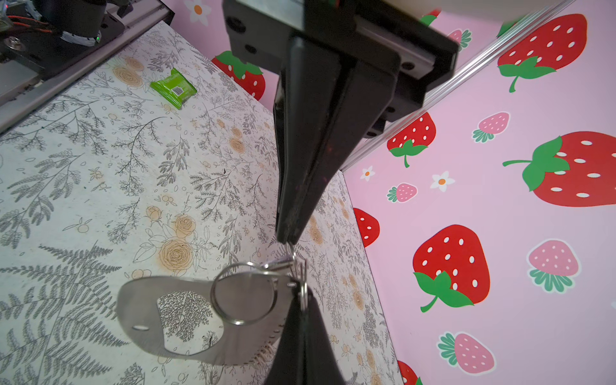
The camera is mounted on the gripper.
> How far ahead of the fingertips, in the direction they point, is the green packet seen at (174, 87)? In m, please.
0.372 metres
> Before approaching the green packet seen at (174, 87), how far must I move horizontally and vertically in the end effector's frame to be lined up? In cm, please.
left: 23.4 centimetres, up: 6.3 centimetres
